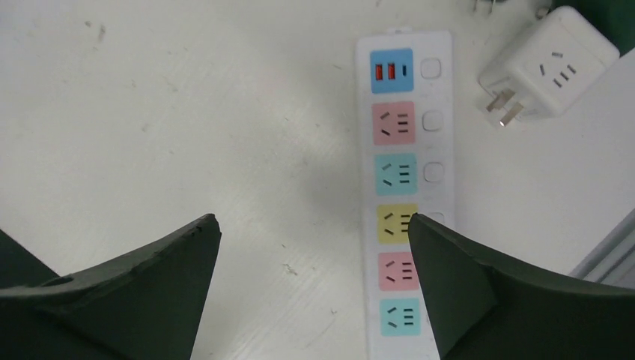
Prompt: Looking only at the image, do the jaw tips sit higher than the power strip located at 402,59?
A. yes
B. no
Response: B

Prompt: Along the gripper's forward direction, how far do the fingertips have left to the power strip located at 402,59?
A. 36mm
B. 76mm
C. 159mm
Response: C

